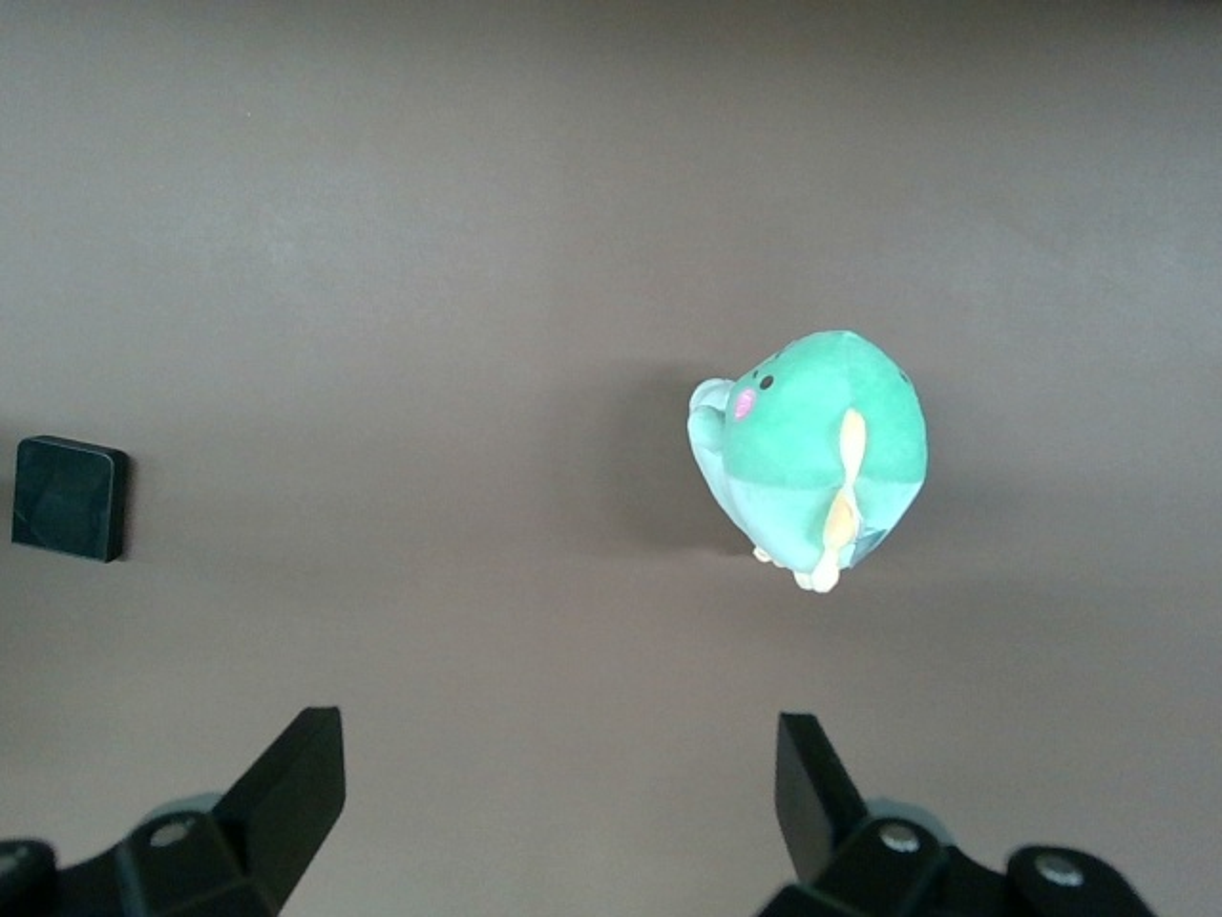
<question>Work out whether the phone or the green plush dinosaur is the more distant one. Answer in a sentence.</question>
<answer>The phone is deeper.</answer>
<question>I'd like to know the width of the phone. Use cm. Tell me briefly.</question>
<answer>Around 8 cm across.</answer>
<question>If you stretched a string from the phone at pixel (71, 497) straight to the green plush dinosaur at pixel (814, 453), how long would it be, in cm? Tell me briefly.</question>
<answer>Close to 53 cm.</answer>
